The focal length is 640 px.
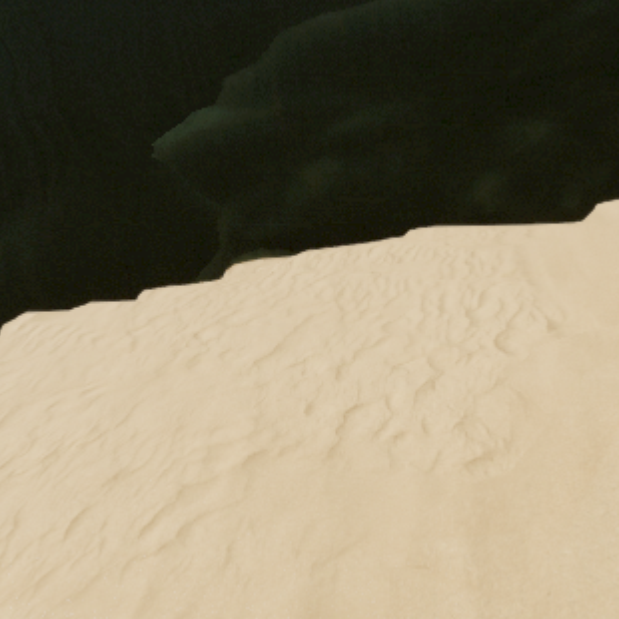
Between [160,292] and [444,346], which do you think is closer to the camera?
[444,346]

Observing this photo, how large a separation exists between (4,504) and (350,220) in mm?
11044

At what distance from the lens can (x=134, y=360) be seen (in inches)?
393

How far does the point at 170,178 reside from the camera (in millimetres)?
23038

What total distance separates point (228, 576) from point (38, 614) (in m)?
1.50

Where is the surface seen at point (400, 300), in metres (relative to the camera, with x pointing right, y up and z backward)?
(1.39, 0.20, -9.94)

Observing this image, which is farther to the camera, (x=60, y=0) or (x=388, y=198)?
(x=60, y=0)

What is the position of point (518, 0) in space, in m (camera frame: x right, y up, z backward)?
(5.80, 8.62, -16.90)

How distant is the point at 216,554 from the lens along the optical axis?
5.66 meters

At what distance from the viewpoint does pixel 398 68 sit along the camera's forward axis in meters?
17.6

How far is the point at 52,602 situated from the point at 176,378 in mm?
3837

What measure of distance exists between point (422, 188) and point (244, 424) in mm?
10605

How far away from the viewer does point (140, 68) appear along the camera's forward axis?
21130 mm

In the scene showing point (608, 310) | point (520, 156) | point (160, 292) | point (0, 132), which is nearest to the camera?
point (608, 310)

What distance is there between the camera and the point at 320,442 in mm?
7252

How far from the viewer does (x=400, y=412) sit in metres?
7.43

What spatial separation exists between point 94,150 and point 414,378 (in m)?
18.8

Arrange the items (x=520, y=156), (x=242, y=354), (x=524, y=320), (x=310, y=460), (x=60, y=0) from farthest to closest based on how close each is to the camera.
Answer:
1. (x=60, y=0)
2. (x=520, y=156)
3. (x=242, y=354)
4. (x=524, y=320)
5. (x=310, y=460)

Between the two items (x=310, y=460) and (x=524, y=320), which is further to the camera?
(x=524, y=320)

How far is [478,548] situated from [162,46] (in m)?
21.2

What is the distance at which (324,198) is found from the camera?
1631cm

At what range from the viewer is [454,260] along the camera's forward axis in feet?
36.0

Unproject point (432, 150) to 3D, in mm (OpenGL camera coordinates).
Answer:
(3294, 4345, -16827)
